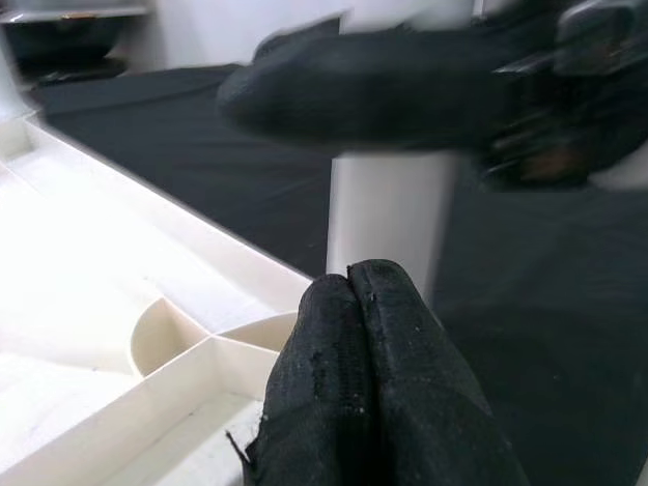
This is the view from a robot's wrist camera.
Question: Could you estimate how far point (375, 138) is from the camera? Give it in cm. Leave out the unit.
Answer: 9.0

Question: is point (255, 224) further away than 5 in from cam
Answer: yep

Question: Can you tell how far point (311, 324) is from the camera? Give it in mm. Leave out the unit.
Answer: 69

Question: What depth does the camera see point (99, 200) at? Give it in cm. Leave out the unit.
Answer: 28.2

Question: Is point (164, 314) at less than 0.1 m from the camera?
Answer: nope

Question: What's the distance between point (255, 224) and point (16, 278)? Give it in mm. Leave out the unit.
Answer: 139

